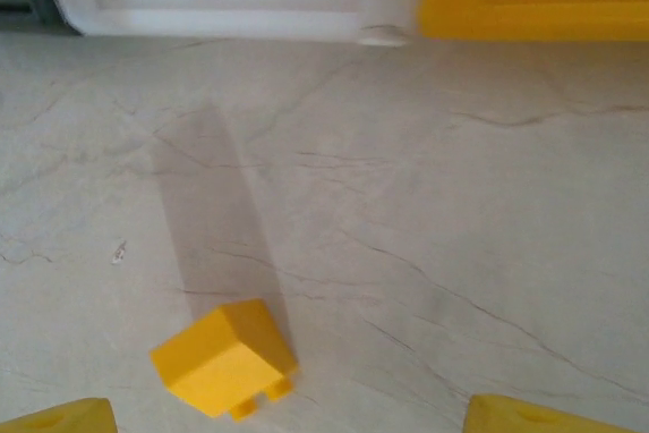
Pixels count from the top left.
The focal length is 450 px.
Question: Please work out how wide the yellow lego located at (x=232, y=357) is.
Answer: ~4.0cm

